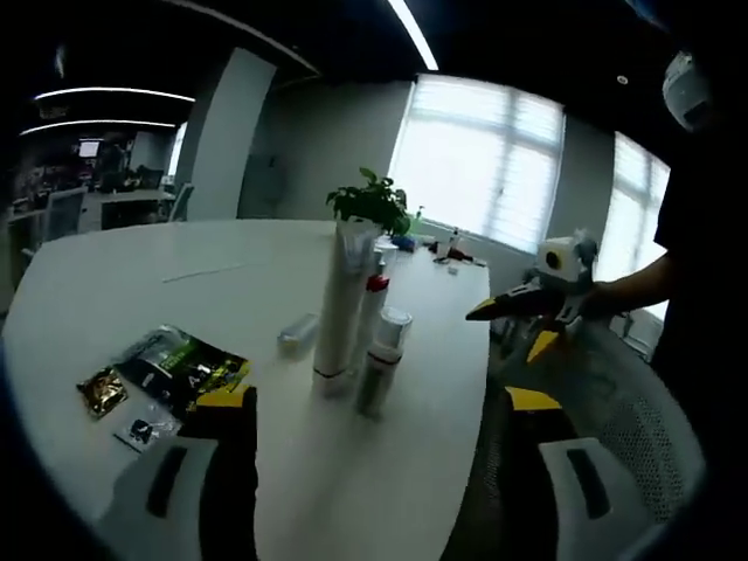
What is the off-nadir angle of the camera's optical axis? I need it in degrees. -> approximately 72°
